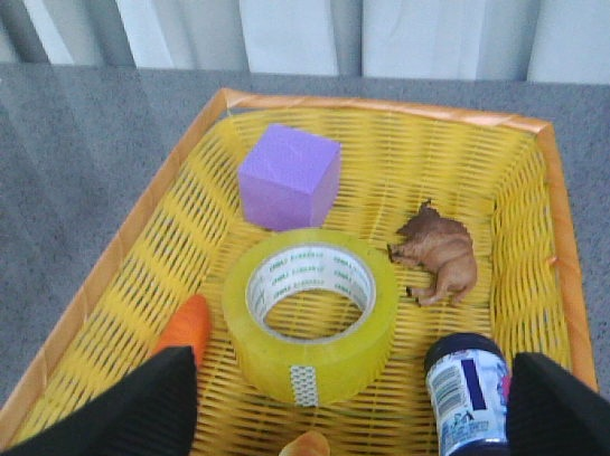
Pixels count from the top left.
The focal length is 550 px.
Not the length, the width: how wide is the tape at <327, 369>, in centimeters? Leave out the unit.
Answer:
10.3
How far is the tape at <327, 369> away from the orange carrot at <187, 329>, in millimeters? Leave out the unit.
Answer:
102
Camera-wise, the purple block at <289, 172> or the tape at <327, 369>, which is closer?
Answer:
tape
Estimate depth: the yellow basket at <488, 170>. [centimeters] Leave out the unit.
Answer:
47.1
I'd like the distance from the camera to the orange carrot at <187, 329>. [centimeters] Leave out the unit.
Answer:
35.6
